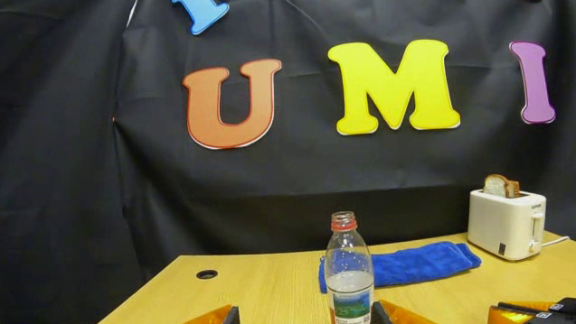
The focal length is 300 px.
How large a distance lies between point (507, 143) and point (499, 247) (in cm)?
33.9

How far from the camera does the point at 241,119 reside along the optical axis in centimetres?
75.4

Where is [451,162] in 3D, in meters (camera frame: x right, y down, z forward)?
(0.425, -0.006, 0.662)

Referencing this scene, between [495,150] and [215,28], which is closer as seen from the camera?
[495,150]

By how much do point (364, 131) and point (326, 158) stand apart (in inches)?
4.91

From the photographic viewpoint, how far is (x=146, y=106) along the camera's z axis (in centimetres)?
79.2

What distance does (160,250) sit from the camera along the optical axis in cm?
78.6

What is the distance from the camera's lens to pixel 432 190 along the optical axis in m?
0.672

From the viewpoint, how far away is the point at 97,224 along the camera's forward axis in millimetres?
668

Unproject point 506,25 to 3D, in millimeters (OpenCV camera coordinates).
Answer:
(634, -495, 576)

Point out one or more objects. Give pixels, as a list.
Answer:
- water bottle (351, 284)

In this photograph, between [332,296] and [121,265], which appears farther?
[121,265]

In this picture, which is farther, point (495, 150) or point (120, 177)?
point (120, 177)

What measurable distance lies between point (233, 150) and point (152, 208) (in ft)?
1.097

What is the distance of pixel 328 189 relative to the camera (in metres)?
0.703

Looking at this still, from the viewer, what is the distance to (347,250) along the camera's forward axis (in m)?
0.289

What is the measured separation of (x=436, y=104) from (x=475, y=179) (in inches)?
9.96

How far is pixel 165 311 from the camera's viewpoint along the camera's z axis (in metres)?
0.414
